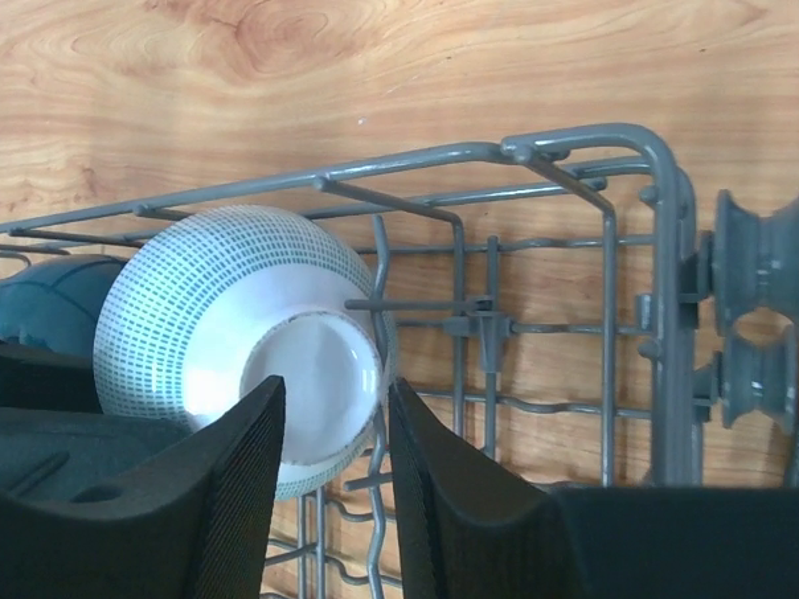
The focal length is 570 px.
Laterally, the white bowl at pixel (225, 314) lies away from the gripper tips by 3.4 cm left.
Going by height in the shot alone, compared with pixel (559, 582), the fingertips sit higher.
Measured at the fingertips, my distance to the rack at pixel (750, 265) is 9.5 cm.
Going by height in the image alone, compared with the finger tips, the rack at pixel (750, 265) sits higher.
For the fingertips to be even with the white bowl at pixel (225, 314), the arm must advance 2.7 cm.
